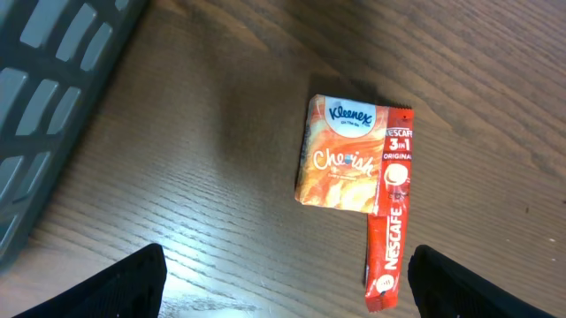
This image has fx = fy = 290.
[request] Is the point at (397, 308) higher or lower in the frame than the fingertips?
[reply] lower
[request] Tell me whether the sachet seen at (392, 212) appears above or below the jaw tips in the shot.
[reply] above
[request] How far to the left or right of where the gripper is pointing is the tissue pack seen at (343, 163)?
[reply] right: 0.039 meters
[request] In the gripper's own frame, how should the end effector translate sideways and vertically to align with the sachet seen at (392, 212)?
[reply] right: 0.082 meters, then down: 0.060 meters
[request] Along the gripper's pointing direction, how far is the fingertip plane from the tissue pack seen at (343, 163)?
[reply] 0.098 meters
